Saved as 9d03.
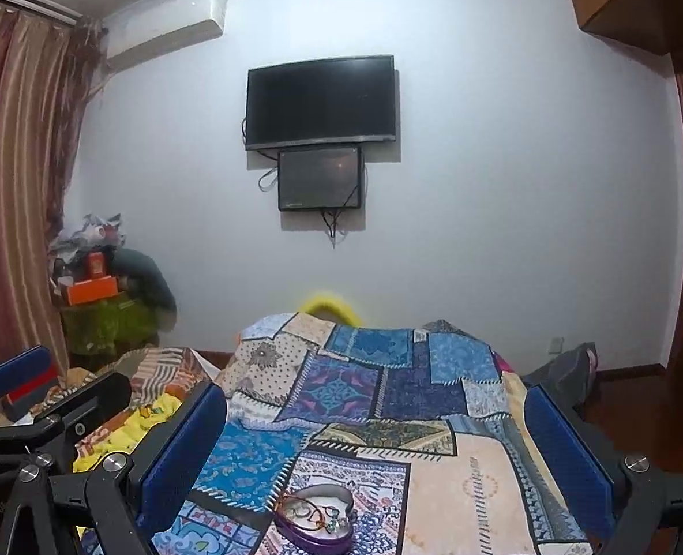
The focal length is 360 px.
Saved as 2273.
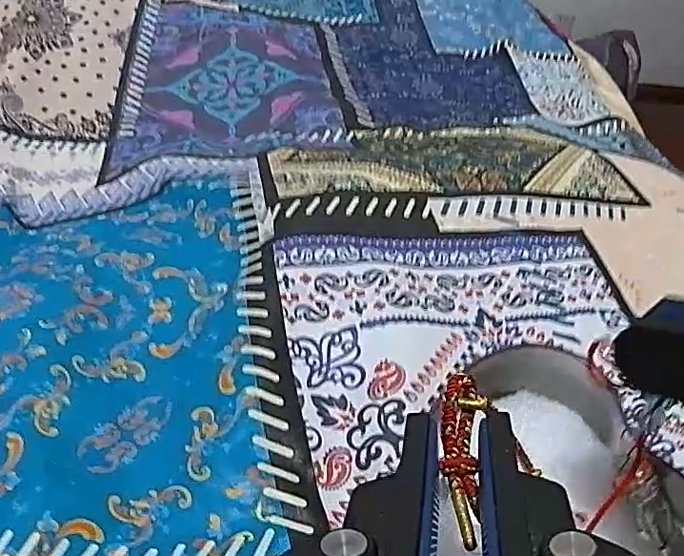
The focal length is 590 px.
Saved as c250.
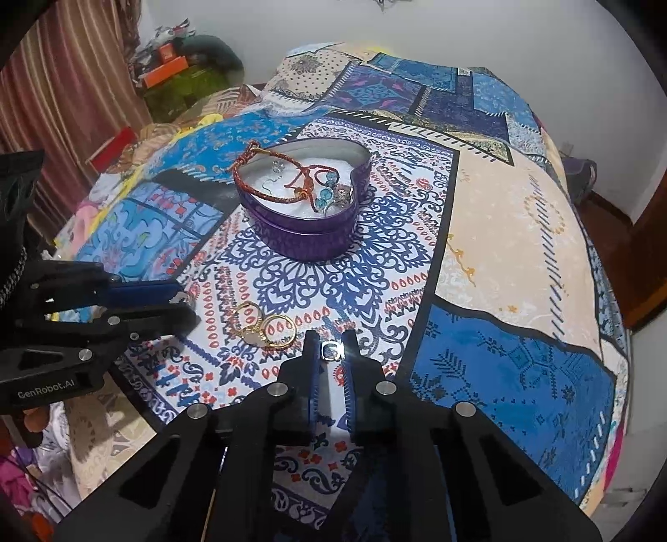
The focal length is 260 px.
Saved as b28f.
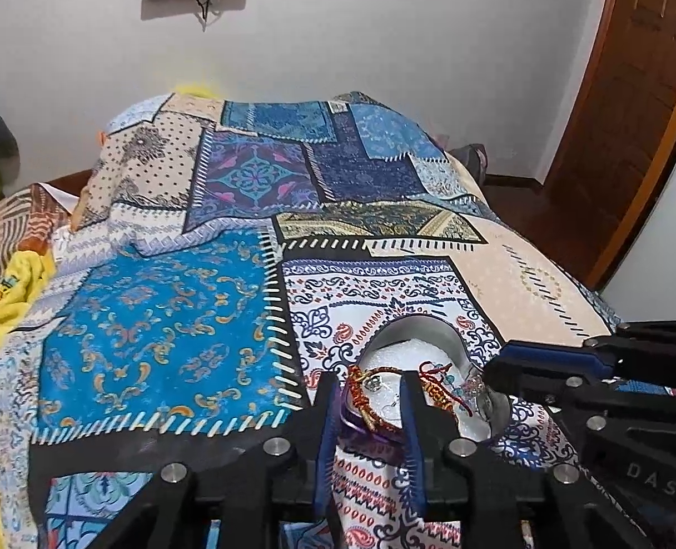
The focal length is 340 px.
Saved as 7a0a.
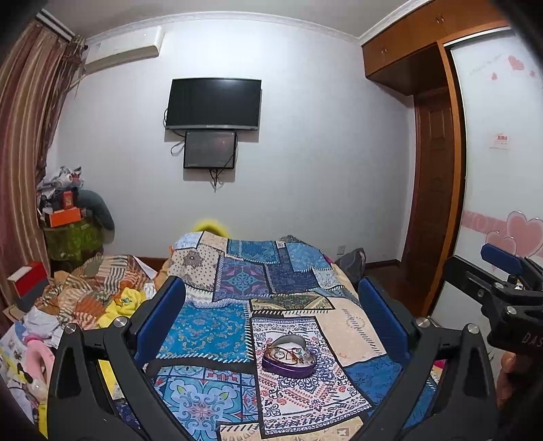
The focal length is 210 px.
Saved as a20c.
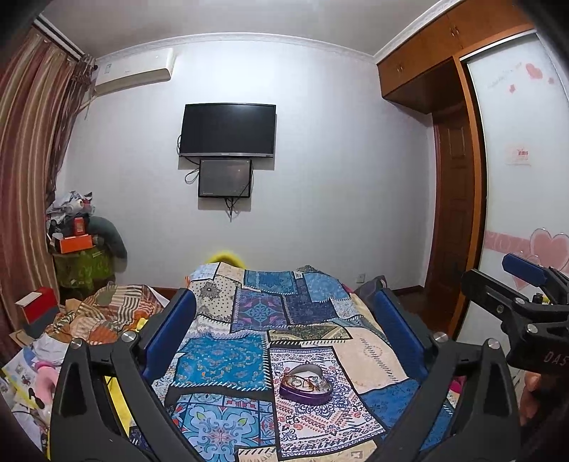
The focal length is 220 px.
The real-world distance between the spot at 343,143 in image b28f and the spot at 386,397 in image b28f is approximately 0.62m.
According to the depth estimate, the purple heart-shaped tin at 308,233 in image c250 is 0.14m from the camera.
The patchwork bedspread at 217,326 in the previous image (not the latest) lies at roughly 0.45m from the camera.
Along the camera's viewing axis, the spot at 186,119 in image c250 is 0.90m out.
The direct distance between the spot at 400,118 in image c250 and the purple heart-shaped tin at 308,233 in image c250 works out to 0.24m.
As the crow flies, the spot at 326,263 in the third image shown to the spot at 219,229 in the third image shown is 0.10m.
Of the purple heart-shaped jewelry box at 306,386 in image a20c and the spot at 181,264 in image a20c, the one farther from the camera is the spot at 181,264 in image a20c.
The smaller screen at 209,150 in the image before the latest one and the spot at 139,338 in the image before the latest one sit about 1.55m from each other.
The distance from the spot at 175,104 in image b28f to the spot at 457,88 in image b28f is 1.39m.
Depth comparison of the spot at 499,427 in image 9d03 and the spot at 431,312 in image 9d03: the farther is the spot at 431,312 in image 9d03.
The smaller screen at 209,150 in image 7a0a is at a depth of 1.45m.
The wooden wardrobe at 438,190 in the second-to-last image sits 1.54m from the camera.
